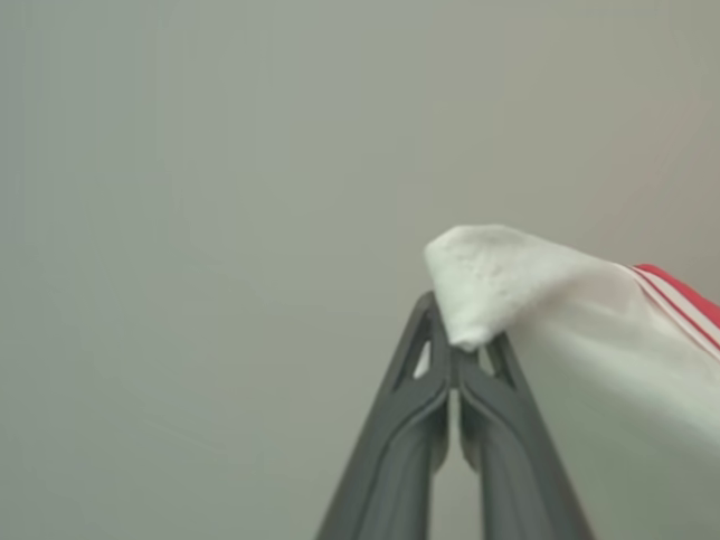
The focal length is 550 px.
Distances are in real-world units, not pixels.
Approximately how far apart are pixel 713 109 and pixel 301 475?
0.352 meters

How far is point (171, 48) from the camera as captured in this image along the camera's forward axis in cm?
34.0

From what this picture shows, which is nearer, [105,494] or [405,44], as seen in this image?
[405,44]

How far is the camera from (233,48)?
1.078 feet

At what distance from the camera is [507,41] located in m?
0.316

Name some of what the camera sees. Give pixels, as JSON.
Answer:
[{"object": "white sleeve", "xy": [700, 467]}]

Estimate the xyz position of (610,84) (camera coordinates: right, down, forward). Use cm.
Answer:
(15.4, -11.5, 31.7)

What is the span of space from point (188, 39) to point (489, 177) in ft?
0.648

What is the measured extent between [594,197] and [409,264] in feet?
0.405

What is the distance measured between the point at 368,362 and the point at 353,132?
139 mm

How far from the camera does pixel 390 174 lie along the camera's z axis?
0.326 meters

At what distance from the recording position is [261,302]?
0.335 metres

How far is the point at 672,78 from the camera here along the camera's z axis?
1.039 feet

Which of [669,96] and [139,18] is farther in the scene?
[139,18]

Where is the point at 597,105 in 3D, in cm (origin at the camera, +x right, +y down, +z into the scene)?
(14.6, -10.2, 31.9)

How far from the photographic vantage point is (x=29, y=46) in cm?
36.6

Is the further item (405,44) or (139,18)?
(139,18)

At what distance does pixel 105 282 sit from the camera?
0.334 m
